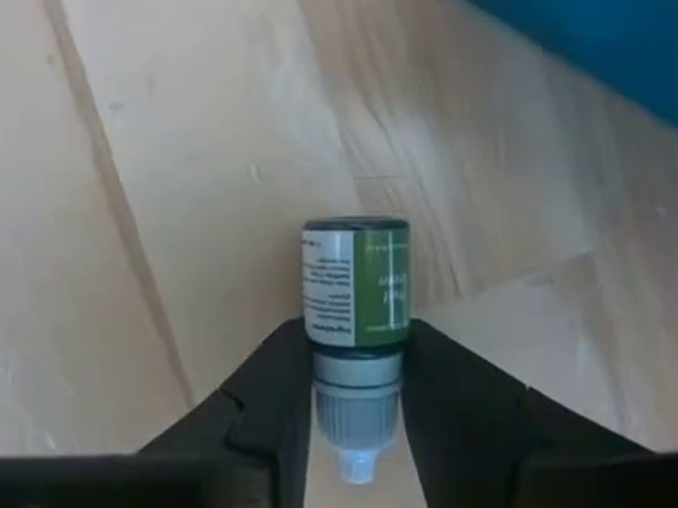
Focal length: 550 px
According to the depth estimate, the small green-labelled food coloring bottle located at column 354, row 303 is four inches from the camera.
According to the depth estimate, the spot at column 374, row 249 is four inches from the camera.
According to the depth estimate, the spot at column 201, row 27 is four inches from the camera.
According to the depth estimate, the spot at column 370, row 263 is four inches from the camera.
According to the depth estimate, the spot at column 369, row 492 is four inches from the camera.
